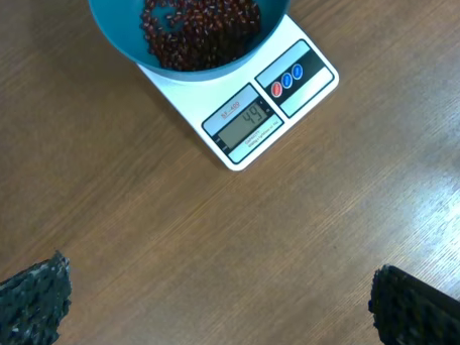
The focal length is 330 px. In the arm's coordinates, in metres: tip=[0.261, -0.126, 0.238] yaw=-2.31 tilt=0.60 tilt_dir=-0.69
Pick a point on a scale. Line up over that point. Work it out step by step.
Scale: pixel (242, 108)
Going straight down, the gripper lands at: (232, 231)
Gap right in the image ≈ 0.009 m
Gap up in the image ≈ 0.125 m
Image right, in the arm's axes = (cos(yaw), sin(yaw)) = (cos(-2.31), sin(-2.31)) = (-0.674, -0.739)
Image up, in the arm's axes = (-sin(yaw), cos(yaw)) = (0.739, -0.674)
Move = gap right × image right + gap up × image up = 0.009 × (-0.674, -0.739) + 0.125 × (0.739, -0.674) = (0.086, -0.091) m
Target = tip + move = (0.261, -0.126) + (0.086, -0.091) = (0.347, -0.217) m
Length of the move = √(0.086² + (-0.091)²) = 0.125 m
Lined up already (within 0.02 m)? 0.125 ≥ 0.02, so no
